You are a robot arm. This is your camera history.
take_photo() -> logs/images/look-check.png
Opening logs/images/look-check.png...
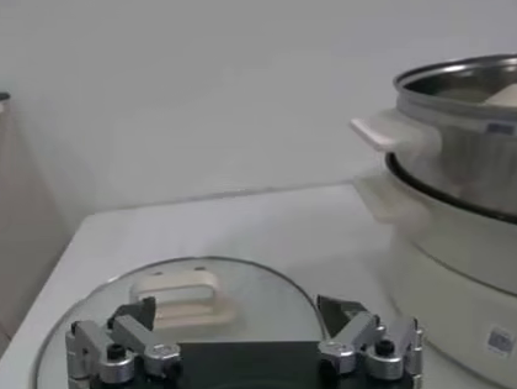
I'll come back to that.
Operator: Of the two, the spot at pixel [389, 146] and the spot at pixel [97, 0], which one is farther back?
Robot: the spot at pixel [97, 0]
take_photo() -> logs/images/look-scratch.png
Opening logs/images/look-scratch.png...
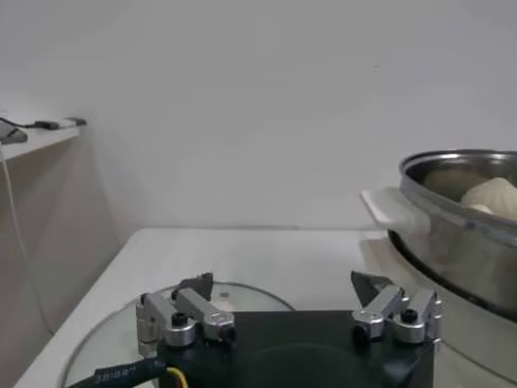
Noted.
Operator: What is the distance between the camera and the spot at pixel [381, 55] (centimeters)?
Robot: around 61.0 cm
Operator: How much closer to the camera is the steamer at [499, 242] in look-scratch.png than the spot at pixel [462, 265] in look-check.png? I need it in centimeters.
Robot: 7.7 cm
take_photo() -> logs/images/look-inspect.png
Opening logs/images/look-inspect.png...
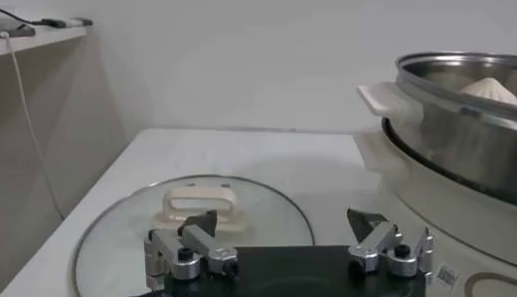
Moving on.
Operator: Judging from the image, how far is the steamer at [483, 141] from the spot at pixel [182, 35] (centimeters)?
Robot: around 55.6 cm
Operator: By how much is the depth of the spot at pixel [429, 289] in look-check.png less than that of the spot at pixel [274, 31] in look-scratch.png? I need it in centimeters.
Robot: 25.4 cm
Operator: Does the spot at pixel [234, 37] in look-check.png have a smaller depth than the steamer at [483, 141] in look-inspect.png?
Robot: no
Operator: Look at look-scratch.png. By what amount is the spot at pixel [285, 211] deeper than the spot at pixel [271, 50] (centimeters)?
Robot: around 10.0 cm
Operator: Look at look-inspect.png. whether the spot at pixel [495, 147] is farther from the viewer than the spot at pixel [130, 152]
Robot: no
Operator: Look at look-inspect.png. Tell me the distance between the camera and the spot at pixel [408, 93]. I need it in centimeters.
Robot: around 31.1 cm
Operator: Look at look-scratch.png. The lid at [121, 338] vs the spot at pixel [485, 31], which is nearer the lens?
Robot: the lid at [121, 338]
